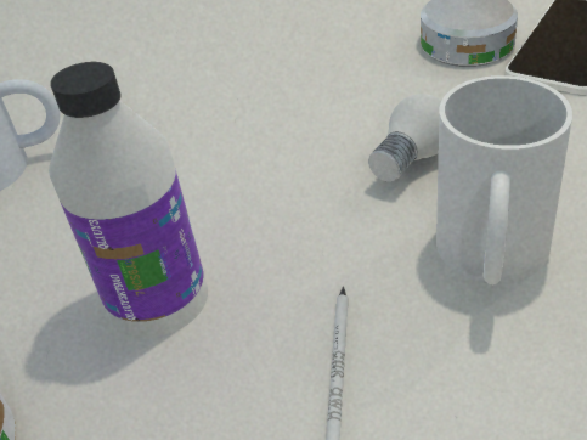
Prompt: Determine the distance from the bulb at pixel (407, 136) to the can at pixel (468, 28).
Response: 6.4 in

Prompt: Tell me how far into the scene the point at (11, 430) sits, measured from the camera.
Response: 15.7 in

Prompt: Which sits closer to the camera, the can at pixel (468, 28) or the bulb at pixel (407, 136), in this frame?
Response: The bulb

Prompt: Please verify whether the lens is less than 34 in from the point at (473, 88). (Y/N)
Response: Y

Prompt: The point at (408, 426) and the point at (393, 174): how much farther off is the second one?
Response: 4.9 in

